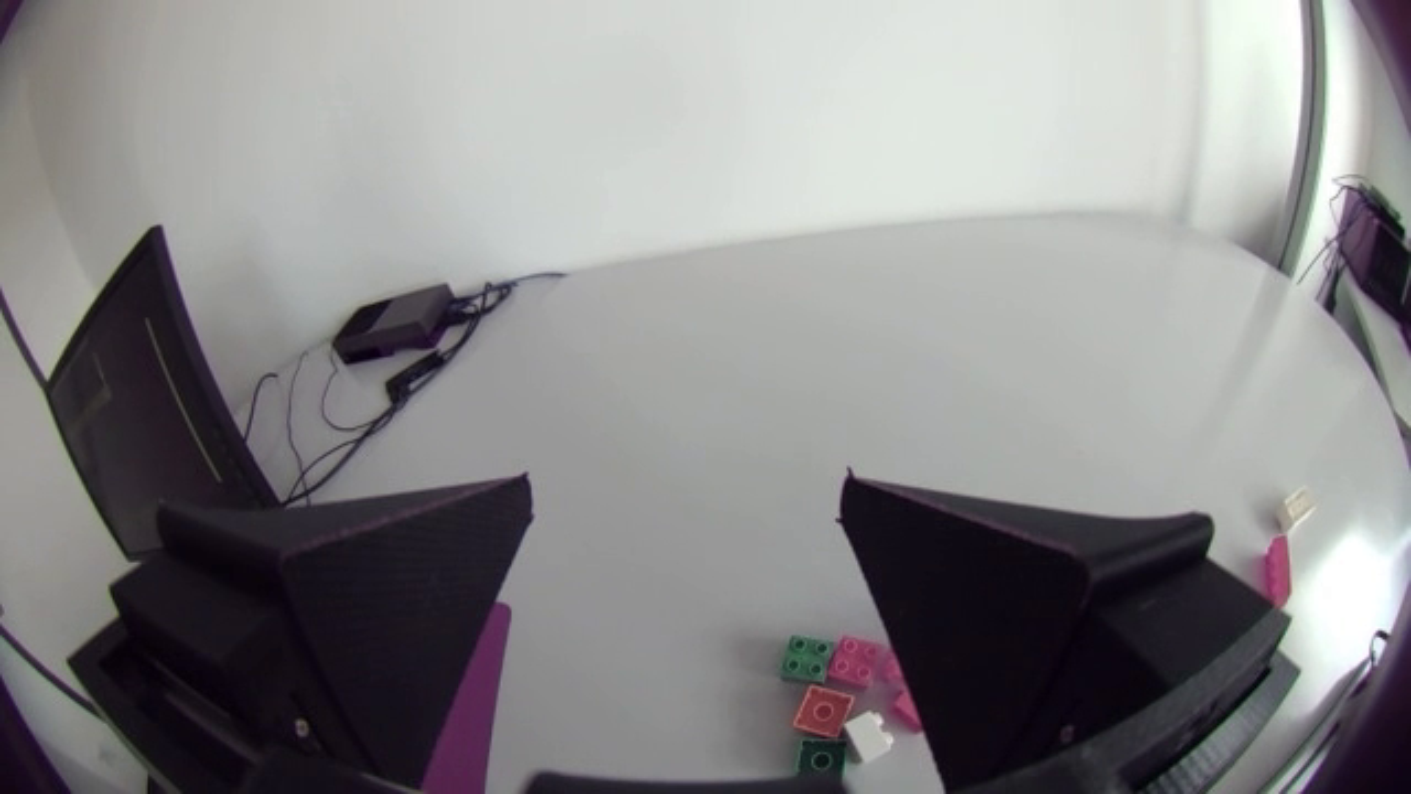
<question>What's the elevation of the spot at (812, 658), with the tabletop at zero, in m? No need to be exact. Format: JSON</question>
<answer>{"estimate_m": 0.02}</answer>
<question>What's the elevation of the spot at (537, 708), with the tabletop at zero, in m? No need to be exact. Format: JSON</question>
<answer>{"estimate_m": 0.00}</answer>
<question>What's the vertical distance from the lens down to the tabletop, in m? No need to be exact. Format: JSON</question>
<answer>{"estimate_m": 0.37}</answer>
